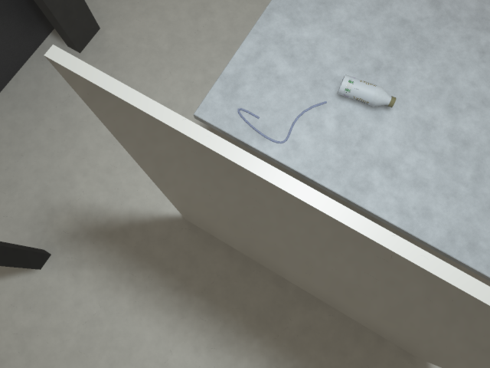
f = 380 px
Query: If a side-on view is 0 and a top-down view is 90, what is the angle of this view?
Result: roughly 75 deg
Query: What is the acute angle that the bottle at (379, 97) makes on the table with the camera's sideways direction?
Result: roughly 22 deg
